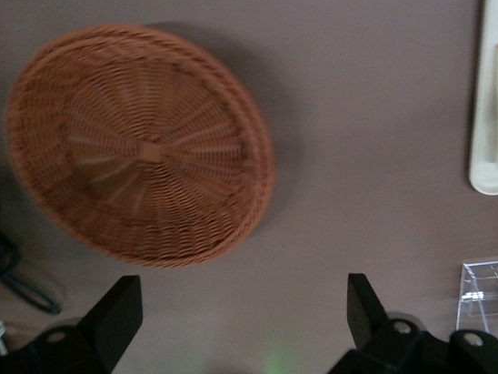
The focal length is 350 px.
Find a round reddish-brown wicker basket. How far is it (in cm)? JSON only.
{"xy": [140, 142], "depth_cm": 41.9}
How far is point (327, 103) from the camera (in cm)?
41.2
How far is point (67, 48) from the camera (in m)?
0.333
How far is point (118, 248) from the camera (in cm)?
44.8
